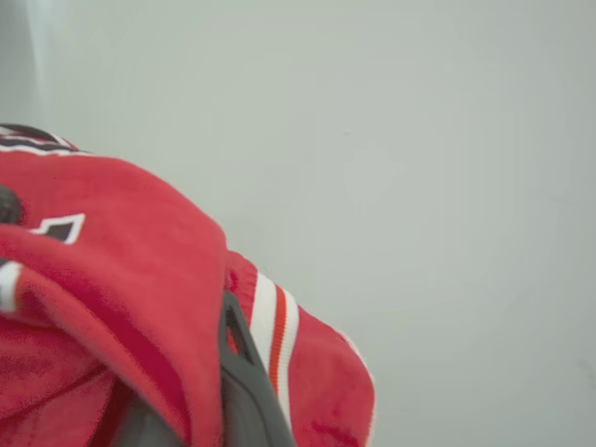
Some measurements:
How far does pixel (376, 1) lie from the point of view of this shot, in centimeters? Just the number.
55.9
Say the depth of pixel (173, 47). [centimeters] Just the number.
69.7
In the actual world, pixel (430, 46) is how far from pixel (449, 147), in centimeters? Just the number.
12.3
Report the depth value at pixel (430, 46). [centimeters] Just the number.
54.0
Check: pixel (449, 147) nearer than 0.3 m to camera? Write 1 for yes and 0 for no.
0
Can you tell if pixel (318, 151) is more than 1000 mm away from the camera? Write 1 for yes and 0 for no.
0
